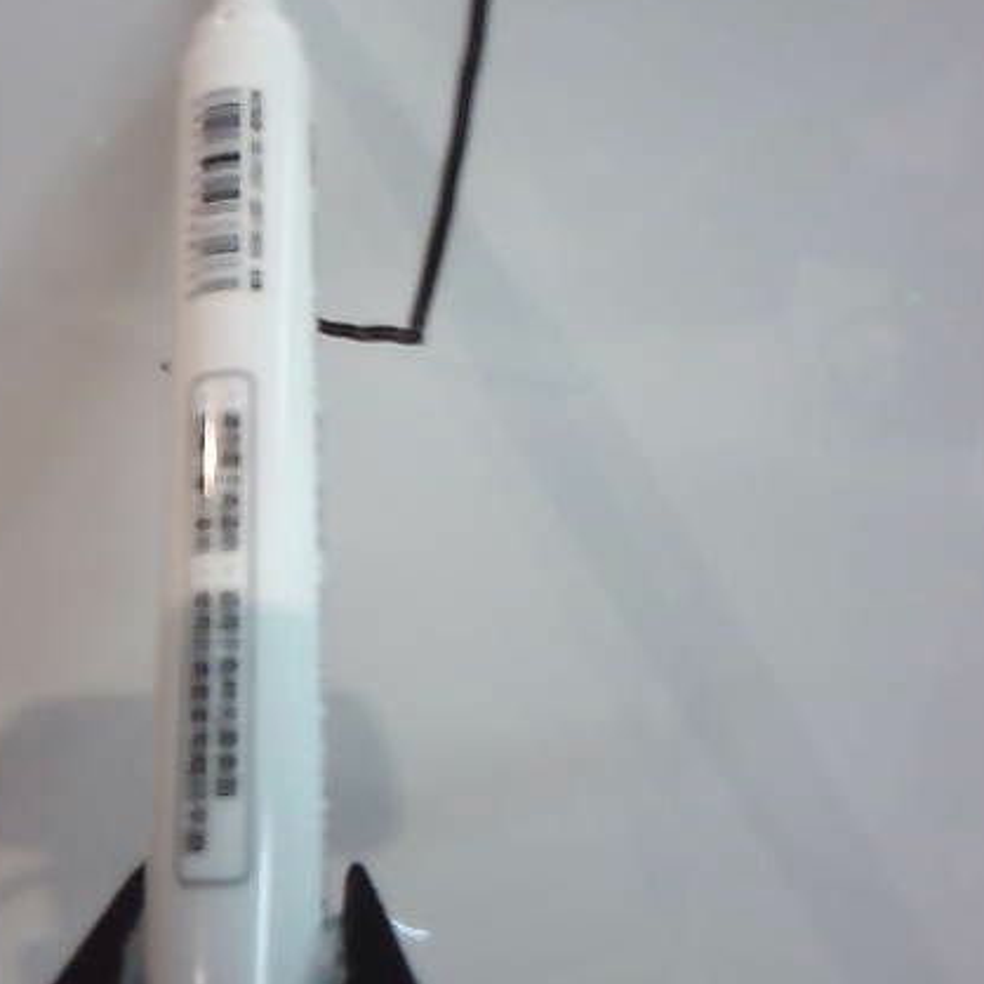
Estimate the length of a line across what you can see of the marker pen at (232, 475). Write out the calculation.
True span ~ 1.4 cm
Opposite edges: (173, 475), (318, 475)
Span in pixels = 318 - 173 = 145 px
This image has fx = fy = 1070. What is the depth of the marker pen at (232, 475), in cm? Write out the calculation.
Depth = focal length * true span / span in pixels = 1070 * 1.4 / 145 = 10.3 cm
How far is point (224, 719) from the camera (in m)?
0.088
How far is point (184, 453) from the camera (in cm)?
9.7
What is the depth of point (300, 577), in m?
0.095
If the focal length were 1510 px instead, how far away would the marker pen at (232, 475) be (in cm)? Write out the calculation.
Depth = focal length * true span / span in pixels = 1510 * 1.4 / 145 = 14.6 cm
